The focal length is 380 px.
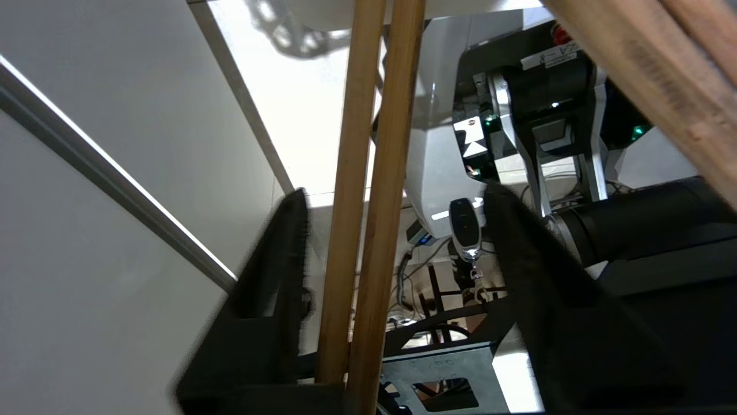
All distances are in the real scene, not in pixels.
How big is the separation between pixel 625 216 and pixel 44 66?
1.749 ft

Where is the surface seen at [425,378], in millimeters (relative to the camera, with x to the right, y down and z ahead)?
(51, 142, 318)

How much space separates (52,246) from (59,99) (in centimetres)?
11.9

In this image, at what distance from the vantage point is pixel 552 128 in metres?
0.659

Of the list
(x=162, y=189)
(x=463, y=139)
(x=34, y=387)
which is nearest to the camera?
(x=34, y=387)

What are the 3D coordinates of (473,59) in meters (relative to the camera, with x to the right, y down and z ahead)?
(0.142, -0.206, 0.493)

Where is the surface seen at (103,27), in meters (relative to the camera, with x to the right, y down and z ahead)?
(-0.254, -0.179, 0.357)

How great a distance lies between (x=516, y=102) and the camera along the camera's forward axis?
62.5cm

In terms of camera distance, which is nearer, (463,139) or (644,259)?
(644,259)

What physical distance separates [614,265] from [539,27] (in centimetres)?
30.8

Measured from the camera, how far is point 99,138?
0.335 metres

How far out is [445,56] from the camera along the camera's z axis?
18.89 inches

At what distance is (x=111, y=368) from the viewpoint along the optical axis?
12.52 inches

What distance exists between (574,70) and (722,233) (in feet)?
1.179

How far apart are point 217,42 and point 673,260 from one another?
77.7 cm

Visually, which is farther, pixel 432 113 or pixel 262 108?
pixel 262 108

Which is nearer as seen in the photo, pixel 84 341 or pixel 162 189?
pixel 84 341

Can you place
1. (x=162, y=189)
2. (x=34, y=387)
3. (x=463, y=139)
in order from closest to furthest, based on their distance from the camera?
(x=34, y=387) → (x=162, y=189) → (x=463, y=139)

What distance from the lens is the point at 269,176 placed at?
0.922m

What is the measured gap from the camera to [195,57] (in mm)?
569

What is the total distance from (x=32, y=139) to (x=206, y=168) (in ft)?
0.974

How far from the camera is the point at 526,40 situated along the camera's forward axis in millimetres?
475

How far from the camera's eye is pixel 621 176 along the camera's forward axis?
752mm
